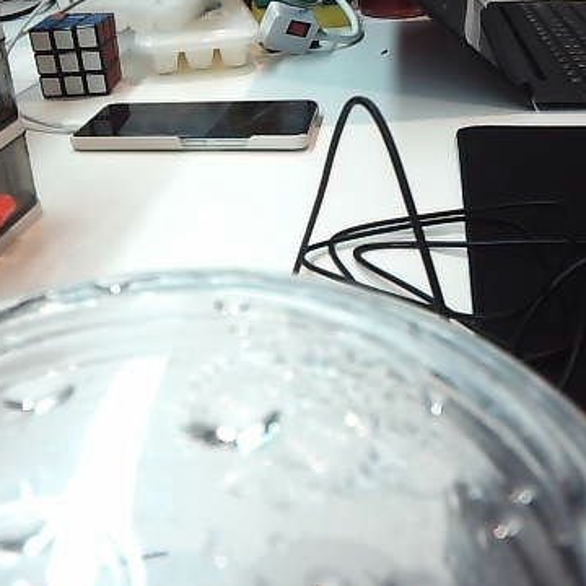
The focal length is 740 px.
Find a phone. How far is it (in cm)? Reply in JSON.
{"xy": [284, 124], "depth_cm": 49.6}
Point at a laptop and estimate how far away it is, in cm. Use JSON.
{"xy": [585, 51], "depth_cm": 57.5}
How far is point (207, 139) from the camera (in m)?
0.485
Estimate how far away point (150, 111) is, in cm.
54.7
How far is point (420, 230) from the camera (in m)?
0.356
